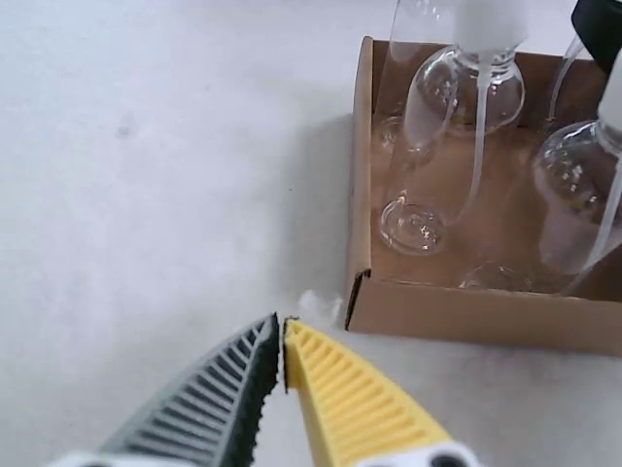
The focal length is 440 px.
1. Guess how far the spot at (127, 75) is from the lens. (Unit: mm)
356 millimeters
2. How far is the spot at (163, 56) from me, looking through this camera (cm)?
37.1 centimeters
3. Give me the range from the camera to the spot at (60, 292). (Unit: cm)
25.3 centimeters
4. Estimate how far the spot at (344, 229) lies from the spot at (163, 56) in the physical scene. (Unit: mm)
224 millimeters
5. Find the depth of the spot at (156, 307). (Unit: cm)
25.0 centimeters
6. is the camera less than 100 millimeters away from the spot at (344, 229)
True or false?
false
